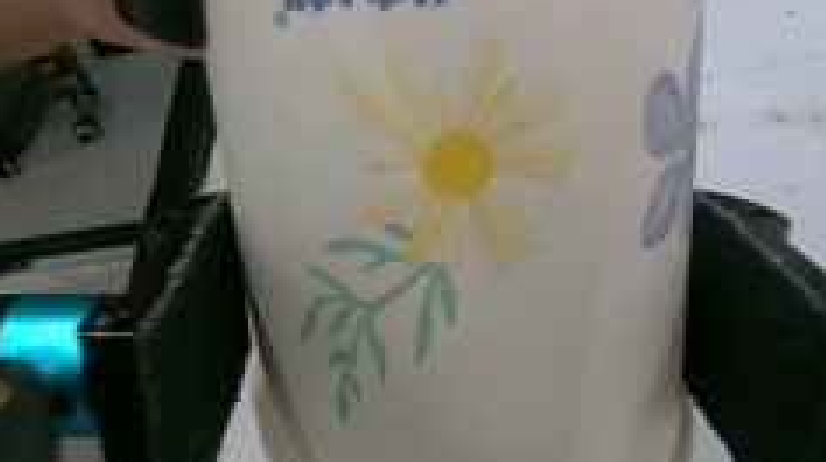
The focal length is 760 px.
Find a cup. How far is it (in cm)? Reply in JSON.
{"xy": [456, 12], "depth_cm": 7.2}
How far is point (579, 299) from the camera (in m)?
0.09
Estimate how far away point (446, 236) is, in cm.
8.1
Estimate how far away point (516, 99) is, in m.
0.07
